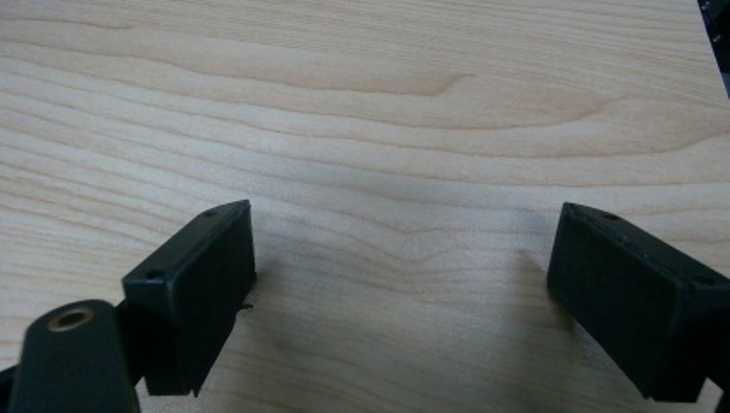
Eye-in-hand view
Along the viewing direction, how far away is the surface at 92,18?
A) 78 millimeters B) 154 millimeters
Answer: B
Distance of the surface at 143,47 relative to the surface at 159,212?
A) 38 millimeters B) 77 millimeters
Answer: B
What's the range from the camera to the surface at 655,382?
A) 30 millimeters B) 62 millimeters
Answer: B
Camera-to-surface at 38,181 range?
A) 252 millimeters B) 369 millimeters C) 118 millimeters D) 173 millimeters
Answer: C
